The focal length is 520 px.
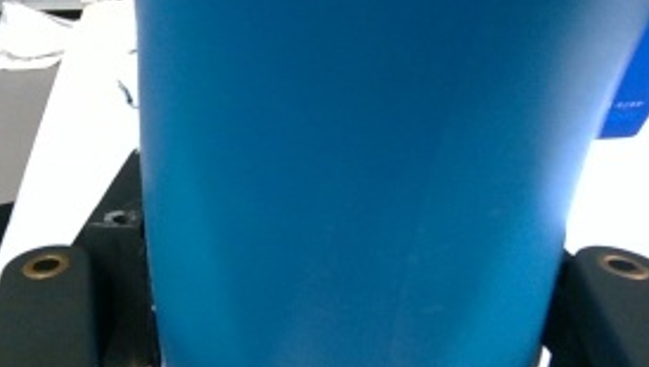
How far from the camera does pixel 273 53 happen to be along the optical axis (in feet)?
0.15

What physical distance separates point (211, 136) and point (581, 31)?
0.116 feet

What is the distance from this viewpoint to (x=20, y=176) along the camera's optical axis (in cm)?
124.8

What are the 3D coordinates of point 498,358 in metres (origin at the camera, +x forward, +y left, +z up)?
(0.072, -0.022, -0.023)

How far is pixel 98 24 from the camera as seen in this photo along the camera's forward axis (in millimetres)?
427

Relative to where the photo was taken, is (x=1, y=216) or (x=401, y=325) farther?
(x=1, y=216)

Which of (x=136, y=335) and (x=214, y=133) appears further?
(x=136, y=335)

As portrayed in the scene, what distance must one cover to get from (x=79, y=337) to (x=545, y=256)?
0.188 feet

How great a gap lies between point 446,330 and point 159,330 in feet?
0.13

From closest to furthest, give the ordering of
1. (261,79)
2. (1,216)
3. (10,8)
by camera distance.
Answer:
(261,79), (1,216), (10,8)

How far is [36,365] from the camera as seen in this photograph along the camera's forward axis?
5.4cm

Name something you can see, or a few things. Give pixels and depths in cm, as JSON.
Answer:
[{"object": "bottle", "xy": [356, 121], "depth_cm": 4.8}]

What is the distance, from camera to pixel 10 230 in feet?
0.81

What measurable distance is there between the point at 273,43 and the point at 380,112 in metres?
0.01

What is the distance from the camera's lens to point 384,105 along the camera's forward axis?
1.85 inches

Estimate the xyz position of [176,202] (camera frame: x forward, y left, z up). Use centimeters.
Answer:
(5.9, 1.7, -0.2)

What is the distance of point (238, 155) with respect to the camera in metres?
0.05

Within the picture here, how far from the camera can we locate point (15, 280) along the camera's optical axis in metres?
0.07
